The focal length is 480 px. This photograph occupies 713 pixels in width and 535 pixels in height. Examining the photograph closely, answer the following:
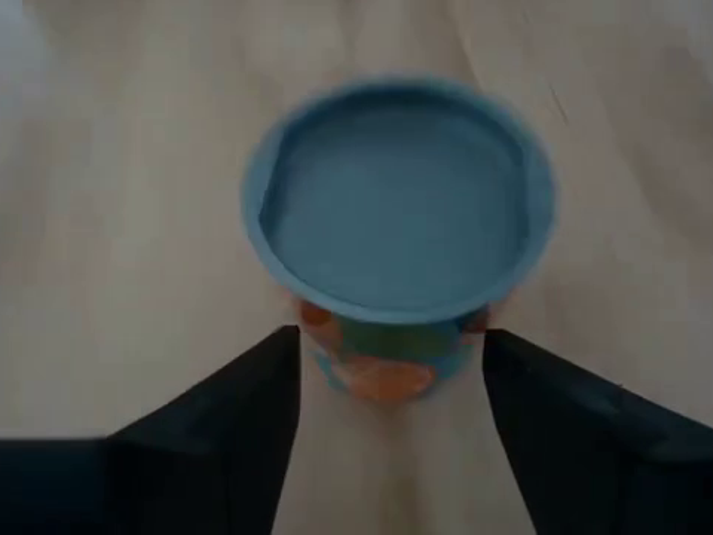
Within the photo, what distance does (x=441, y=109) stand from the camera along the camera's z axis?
0.345 feet

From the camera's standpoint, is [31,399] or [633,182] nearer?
[31,399]

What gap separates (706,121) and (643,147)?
31 mm

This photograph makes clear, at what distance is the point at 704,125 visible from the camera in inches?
7.20

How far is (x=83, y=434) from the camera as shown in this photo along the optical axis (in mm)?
136

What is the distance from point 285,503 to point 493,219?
91 mm

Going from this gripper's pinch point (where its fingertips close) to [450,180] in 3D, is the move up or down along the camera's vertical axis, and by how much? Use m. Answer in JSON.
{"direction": "up", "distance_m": 0.038}

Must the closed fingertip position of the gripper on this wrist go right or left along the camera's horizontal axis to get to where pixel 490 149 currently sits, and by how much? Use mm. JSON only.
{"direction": "right", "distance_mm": 18}

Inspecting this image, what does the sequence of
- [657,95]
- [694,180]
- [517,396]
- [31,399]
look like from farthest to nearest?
[657,95] → [694,180] → [31,399] → [517,396]

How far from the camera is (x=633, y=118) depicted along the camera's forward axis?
186 millimetres

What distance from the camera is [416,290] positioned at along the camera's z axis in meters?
0.09

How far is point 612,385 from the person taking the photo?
0.254 feet

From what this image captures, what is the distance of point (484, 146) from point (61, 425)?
138 mm

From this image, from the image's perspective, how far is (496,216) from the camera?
0.10 m

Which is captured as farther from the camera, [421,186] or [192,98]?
[192,98]

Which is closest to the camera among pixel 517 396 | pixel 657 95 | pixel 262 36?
pixel 517 396

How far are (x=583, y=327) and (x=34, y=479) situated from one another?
0.15 m

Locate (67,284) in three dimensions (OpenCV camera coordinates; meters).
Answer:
(-0.096, 0.006, 0.158)

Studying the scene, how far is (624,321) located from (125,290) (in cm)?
15.9

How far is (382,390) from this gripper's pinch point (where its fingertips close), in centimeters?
2.1

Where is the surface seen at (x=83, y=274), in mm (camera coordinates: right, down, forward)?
(-91, 2, 160)

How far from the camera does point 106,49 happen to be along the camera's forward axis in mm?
214

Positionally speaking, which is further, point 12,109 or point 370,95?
point 12,109

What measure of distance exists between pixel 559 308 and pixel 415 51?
0.414 ft

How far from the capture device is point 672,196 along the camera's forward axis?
168 millimetres

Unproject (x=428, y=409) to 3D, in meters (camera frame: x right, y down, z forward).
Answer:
(0.021, 0.040, 0.137)

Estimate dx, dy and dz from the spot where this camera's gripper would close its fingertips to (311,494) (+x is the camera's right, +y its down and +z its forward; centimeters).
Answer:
(-2.3, 4.0, 1.8)
